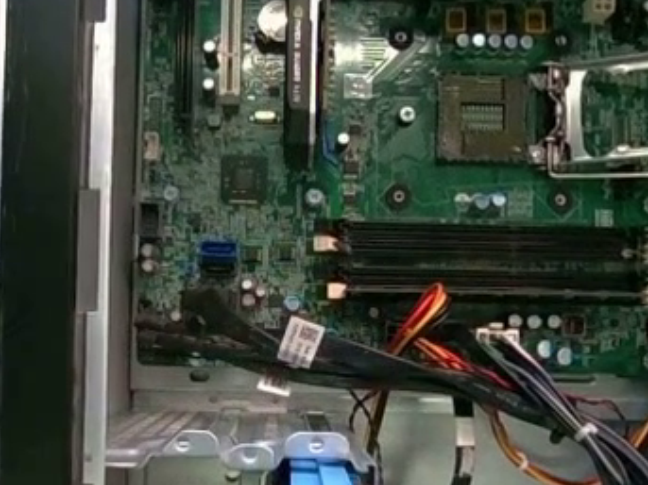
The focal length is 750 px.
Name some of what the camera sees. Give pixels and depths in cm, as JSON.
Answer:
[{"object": "green motherboard", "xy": [429, 102], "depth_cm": 35.9}]

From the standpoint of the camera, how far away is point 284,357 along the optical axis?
27.4cm

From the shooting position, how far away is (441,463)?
0.354m

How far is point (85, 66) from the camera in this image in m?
0.195

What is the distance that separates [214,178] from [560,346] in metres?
0.176

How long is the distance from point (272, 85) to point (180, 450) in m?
0.204

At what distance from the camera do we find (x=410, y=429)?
35.5 cm

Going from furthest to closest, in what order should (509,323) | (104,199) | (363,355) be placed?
(509,323)
(363,355)
(104,199)

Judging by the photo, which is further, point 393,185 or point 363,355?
point 393,185

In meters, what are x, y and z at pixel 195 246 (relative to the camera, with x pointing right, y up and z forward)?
(-0.059, -0.002, 0.343)

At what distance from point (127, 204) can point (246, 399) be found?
4.13 inches

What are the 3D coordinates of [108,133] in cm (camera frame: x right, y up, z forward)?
(-5.6, 2.9, 19.7)

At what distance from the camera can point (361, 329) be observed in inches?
13.44

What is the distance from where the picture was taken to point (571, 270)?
13.59 inches

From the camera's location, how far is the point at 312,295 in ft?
1.130

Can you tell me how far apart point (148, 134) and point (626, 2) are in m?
0.230

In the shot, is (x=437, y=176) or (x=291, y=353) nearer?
(x=291, y=353)

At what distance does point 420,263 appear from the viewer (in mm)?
344
